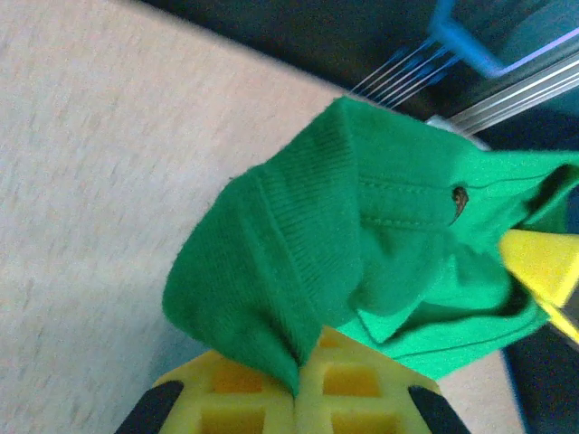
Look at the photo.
farther item, the spot at [218, 391] vs the spot at [186, 173] = spot at [186, 173]
depth to the spot at [250, 378] (mm) = 67
line length the spot at [251, 51] to the spot at [135, 280] (mm) = 308
